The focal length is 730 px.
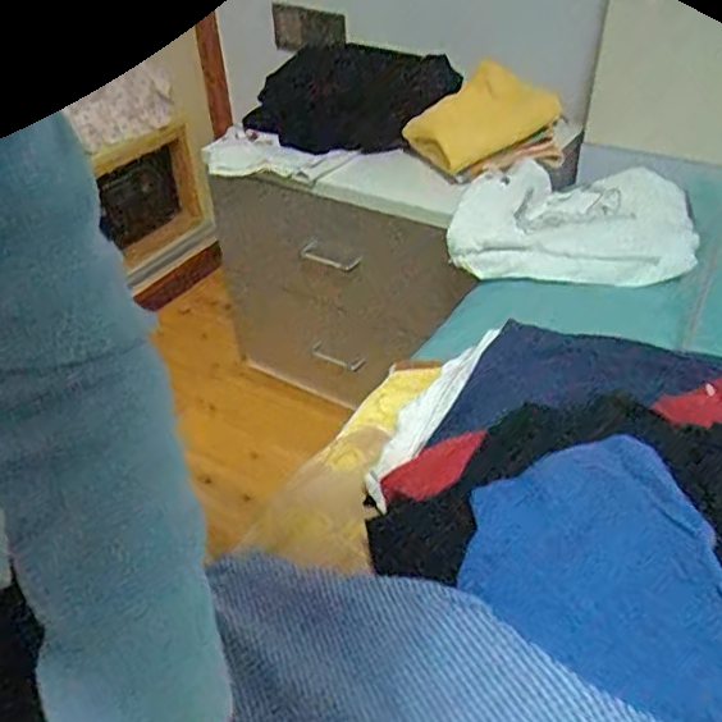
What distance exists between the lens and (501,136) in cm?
112.1

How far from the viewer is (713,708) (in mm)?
410

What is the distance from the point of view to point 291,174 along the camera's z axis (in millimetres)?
1132

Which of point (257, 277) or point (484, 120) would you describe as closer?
point (484, 120)

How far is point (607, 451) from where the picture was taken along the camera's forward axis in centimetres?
50.1

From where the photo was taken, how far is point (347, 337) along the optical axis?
1280 millimetres

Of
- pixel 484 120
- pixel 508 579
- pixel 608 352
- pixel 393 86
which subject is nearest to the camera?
pixel 508 579

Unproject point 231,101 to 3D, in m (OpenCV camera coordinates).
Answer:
(-0.290, -0.580, 1.642)

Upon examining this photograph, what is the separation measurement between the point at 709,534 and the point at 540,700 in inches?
5.71

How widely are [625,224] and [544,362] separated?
14.84 inches

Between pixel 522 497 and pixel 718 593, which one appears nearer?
pixel 718 593

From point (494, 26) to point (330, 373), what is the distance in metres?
0.648

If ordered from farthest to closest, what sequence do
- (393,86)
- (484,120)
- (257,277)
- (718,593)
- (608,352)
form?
1. (257,277)
2. (393,86)
3. (484,120)
4. (608,352)
5. (718,593)

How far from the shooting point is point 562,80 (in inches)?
45.62

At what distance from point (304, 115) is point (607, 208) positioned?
587 millimetres

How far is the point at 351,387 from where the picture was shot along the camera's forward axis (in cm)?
130.5

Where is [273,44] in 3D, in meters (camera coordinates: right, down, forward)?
(-0.181, -0.654, 1.517)

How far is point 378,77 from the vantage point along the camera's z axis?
1288 mm

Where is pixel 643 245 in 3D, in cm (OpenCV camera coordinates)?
(36.8, -15.1, 95.9)

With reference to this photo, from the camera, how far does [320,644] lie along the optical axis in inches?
20.06

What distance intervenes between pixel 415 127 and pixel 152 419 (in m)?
0.946

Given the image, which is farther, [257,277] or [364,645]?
[257,277]

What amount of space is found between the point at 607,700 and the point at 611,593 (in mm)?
63
